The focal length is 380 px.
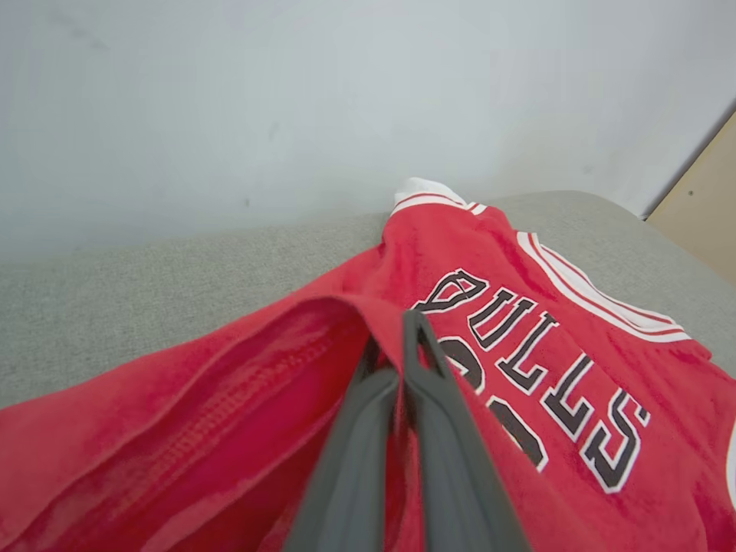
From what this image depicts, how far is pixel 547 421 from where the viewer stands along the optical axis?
0.191 m

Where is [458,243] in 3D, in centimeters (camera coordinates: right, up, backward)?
(6.7, 2.4, -28.1)

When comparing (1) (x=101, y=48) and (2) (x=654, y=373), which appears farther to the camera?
(1) (x=101, y=48)

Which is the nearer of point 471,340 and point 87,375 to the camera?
point 87,375

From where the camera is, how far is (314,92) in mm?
388

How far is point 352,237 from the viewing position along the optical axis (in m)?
0.312

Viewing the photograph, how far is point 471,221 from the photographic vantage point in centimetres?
30.9

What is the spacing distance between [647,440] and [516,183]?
55.4 cm

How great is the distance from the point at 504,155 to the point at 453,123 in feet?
0.464

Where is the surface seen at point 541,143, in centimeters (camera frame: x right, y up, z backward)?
(29.8, 22.8, -62.5)

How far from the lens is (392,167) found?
0.509m

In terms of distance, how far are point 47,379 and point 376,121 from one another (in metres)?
0.389

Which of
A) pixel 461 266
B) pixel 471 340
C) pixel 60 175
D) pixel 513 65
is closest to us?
pixel 471 340

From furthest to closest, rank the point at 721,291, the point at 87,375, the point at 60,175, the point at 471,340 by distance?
1. the point at 721,291
2. the point at 60,175
3. the point at 471,340
4. the point at 87,375

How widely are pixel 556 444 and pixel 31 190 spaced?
43.8 cm

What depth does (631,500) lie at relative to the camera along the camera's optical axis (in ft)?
0.544

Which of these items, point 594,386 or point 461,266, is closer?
point 594,386

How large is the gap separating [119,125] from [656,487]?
0.449 m

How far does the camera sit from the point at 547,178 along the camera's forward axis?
2.301ft

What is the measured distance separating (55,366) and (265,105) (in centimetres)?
29.0

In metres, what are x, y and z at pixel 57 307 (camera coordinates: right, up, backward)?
(-0.170, -0.017, -0.210)

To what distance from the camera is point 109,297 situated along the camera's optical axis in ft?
0.724

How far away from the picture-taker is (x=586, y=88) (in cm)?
57.8
